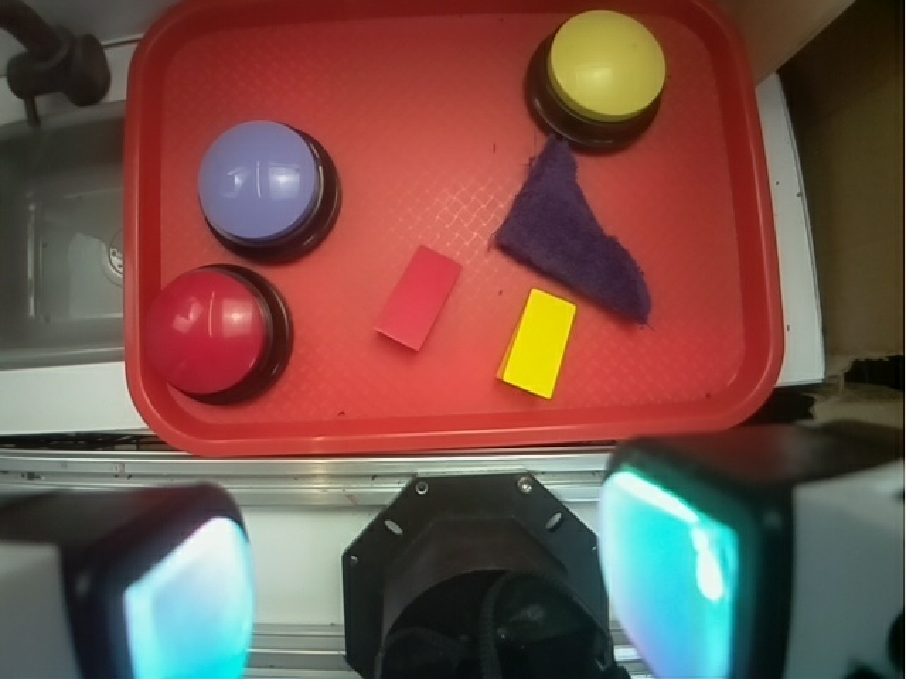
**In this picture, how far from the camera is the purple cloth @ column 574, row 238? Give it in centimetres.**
27.9 centimetres.

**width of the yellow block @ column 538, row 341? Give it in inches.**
1.2 inches.

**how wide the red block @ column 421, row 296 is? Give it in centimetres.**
3.0 centimetres.

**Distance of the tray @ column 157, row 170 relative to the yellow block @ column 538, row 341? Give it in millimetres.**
268 millimetres.

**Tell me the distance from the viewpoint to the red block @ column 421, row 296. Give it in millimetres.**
279 millimetres.

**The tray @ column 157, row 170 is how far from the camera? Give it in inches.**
11.6 inches.

